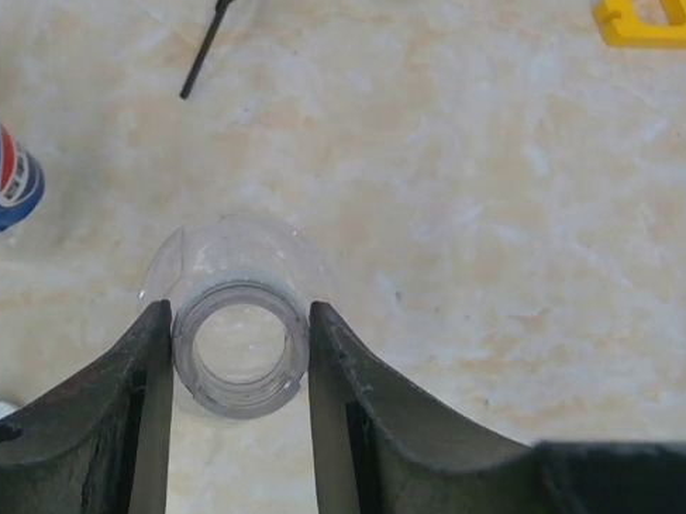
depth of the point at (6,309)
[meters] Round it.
0.36 m
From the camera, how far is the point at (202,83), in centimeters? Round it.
40 cm
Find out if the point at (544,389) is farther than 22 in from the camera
No
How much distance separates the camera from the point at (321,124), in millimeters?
411 mm
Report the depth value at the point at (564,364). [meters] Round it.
0.40 m
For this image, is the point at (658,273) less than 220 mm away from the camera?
No
